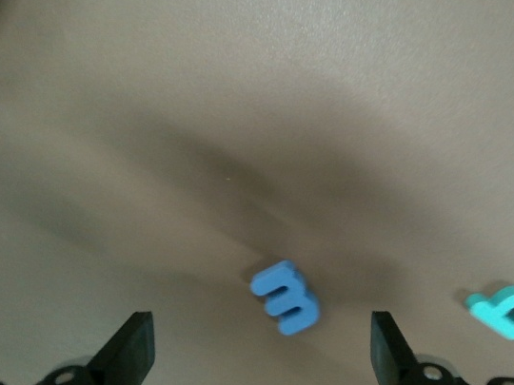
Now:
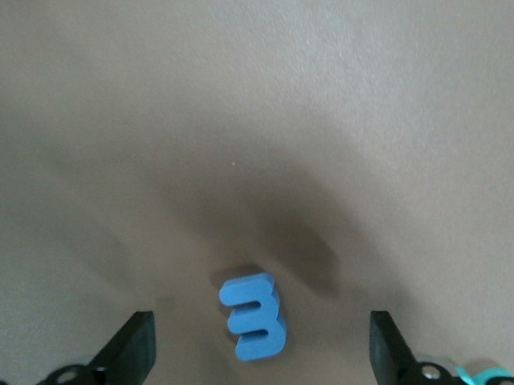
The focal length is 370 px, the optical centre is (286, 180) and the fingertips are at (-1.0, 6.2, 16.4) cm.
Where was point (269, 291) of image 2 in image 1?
[291, 275]
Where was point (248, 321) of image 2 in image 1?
[282, 303]
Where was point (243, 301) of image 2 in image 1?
[272, 289]
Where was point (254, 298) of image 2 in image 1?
[281, 283]
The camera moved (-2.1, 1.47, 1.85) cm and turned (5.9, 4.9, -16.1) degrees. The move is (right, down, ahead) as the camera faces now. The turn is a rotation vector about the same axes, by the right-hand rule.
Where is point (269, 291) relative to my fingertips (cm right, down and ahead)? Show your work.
In image 1: (291, 275)
Lens distortion: small
With the camera's turn undone = (291, 275) rotated by (-5.9, -4.9, 16.1) degrees = (226, 310)
Parallax in x = 226 - 269 = -43 px
Pixels from centre = 226 - 286 = -60 px
Depth = (focal length * move right - pixels from centre * move ahead) / parallax = (370 * (-2.1) - (-60) * 1.85) / (-43) = (-777 - (-111)) / (-43) = -666 / (-43) = 15.5 cm
Right of the camera = (x - centre x) * depth / focal length = (269 - 286) * 15.5 / 370 = -0.7 cm
Down from the camera = (y - centre y) * depth / focal length = (291 - 180) * 15.5 / 370 = 4.7 cm
Offset = (right, down, depth) - fingertips = (-0.7, 4.7, 15.5) - (-1.0, 6.2, 16.4) = (0.3, -1.5, -0.9) cm
If I closed now, would that point be between the fingertips? maybe
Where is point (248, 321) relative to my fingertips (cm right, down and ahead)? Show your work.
In image 1: (282, 303)
Lens distortion: small
With the camera's turn undone = (282, 303) rotated by (-5.9, -4.9, 16.1) degrees = (209, 337)
Parallax in x = 209 - 248 = -39 px
Pixels from centre = 209 - 286 = -77 px
Depth = (focal length * move right - pixels from centre * move ahead) / parallax = (370 * (-2.1) - (-77) * 1.85) / (-39) = (-777 - (-142.45)) / (-39) = -634.55 / (-39) = 16.3 cm
Right of the camera = (x - centre x) * depth / focal length = (248 - 286) * 16.3 / 370 = -1.7 cm
Down from the camera = (y - centre y) * depth / focal length = (321 - 180) * 16.3 / 370 = 6.2 cm
Offset = (right, down, depth) - fingertips = (-1.7, 6.2, 16.3) - (-1.0, 6.2, 16.4) = (-0.7, 0.0, -0.1) cm
If I closed now, would that point be between the fingertips? yes
